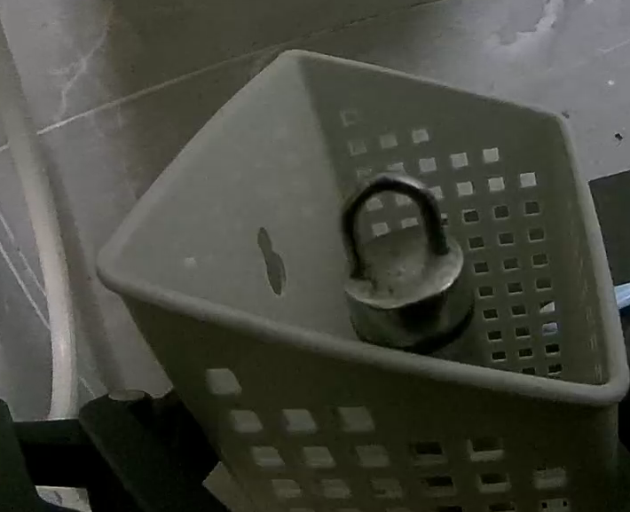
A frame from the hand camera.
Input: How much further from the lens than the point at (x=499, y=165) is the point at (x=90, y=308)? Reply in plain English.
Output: The depth offset of the point at (x=90, y=308) relative to the point at (x=499, y=165) is 32.2 centimeters.
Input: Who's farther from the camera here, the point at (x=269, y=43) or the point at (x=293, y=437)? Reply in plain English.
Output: In this photo, of the point at (x=269, y=43) and the point at (x=293, y=437), the more distant one is the point at (x=269, y=43).
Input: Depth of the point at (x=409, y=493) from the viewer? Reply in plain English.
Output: Along the camera's viewing axis, the point at (x=409, y=493) is 11.5 centimeters out.
